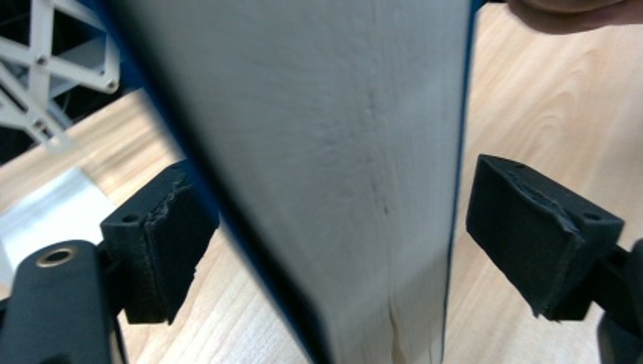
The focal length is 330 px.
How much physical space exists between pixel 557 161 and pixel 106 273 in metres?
0.277

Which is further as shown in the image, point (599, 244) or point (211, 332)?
point (211, 332)

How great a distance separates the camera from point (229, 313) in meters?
0.204

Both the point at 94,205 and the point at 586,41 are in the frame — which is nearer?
the point at 94,205

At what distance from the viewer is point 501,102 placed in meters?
0.296

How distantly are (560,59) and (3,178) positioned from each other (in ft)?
1.987

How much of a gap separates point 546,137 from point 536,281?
22.4 centimetres

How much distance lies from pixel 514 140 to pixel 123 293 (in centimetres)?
27.9

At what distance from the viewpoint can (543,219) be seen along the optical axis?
7.6 cm

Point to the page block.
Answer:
(326, 152)

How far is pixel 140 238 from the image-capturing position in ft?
0.225

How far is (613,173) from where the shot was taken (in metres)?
0.221

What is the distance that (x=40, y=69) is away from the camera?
0.997ft

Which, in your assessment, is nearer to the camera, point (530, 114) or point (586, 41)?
point (530, 114)

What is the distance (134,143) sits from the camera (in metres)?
0.366

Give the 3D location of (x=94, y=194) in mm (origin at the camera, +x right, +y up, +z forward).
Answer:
(-216, -12, 312)

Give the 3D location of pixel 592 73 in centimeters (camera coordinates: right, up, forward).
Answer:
(25.0, 10.0, 30.1)

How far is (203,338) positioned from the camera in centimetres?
19.5
